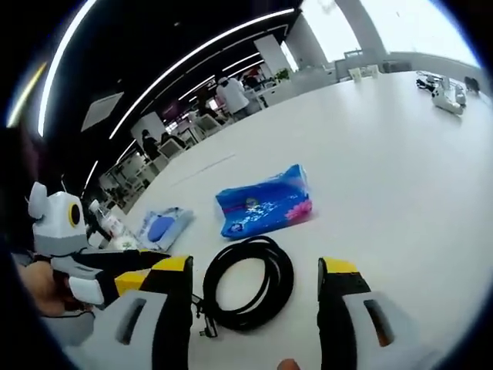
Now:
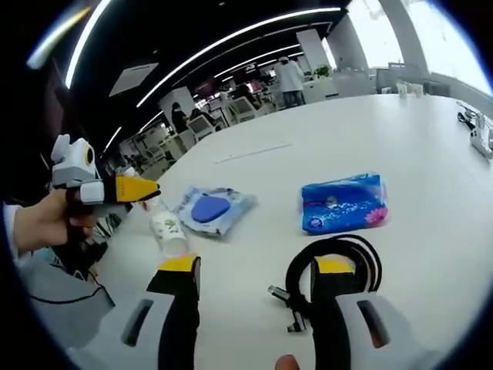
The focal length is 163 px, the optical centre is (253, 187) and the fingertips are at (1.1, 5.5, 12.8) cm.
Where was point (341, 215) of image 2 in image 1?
[262, 215]
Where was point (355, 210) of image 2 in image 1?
[276, 207]
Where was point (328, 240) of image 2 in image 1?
[240, 244]
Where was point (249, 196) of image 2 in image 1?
[187, 212]
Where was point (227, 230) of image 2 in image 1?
[170, 245]
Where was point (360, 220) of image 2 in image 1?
[280, 218]
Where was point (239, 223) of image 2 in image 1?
[179, 238]
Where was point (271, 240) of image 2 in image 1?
[199, 250]
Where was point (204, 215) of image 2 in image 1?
[155, 235]
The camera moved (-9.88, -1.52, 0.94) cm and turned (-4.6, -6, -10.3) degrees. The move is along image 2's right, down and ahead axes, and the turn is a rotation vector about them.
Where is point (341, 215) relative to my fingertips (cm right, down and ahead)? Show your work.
Match in image 1: (262, 215)
Lens distortion: too large to triangulate
Depth ≈ 20.7 cm
Right of the camera ≈ 12.6 cm
Down from the camera ≈ 4.0 cm
From the fingertips = (right, down, depth) − fingertips = (12.6, 4.0, 20.7) − (1.1, 5.5, 12.8) = (11.5, -1.5, 7.9) cm
Between the fingers? no
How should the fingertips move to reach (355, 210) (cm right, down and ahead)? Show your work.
Match in image 1: (276, 207)
Lens distortion: too large to triangulate
Depth ≈ 20.0 cm
Right of the camera ≈ 14.7 cm
Down from the camera ≈ 3.2 cm
From the fingertips = (right, down, depth) − fingertips = (14.7, 3.2, 20.0) − (1.1, 5.5, 12.8) = (13.6, -2.3, 7.2) cm
Between the fingers? no
